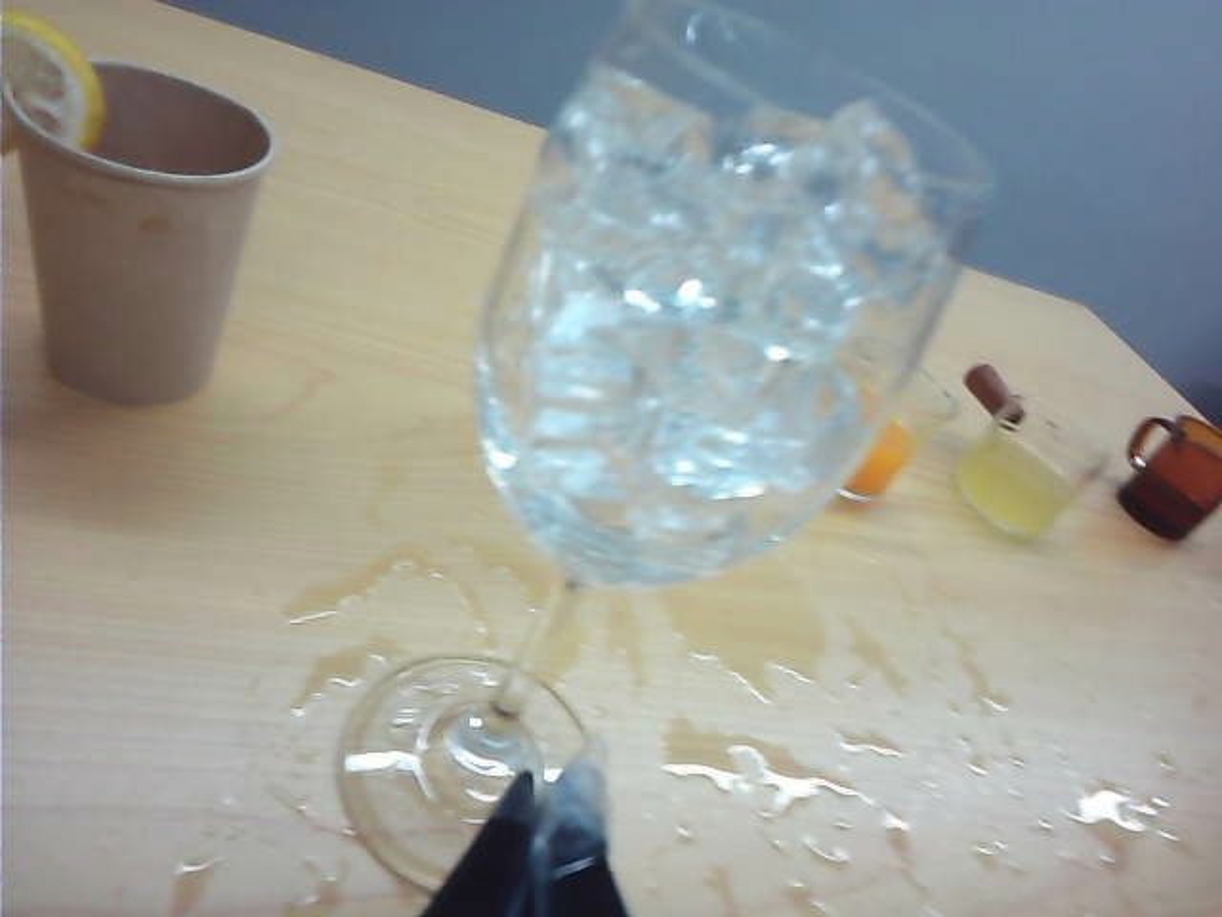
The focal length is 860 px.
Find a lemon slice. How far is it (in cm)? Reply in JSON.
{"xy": [52, 85], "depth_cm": 25.5}
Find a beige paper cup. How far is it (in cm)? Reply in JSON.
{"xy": [138, 220], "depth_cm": 25.2}
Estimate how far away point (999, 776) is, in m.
0.330
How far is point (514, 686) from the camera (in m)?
0.274
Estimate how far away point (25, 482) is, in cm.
26.2
